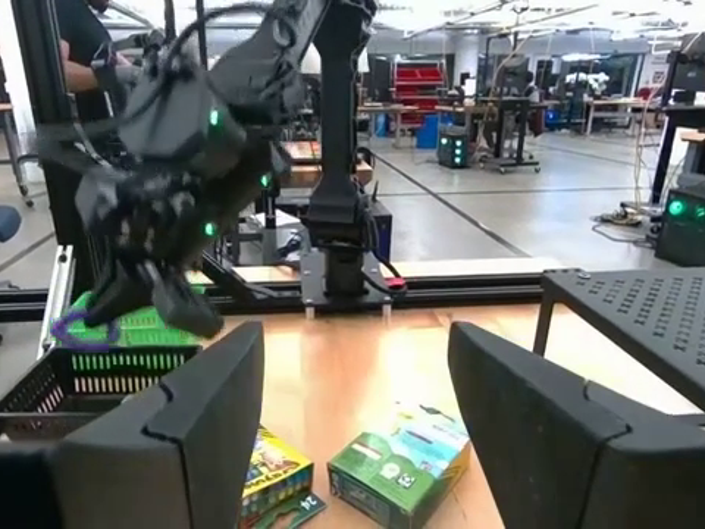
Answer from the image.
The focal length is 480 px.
> left or right of the gripper, the green basket at x=146, y=331?
(A) left
(B) right
(A) left
> whats the distance to the green box at x=397, y=470 from the gripper fingers
(A) 11.2 in
(B) 22.3 in
(A) 11.2 in
> Tell me the along-axis distance from the gripper's tips to the green basket at x=146, y=331.
(A) 13.9 in
(B) 8.4 in
(A) 13.9 in
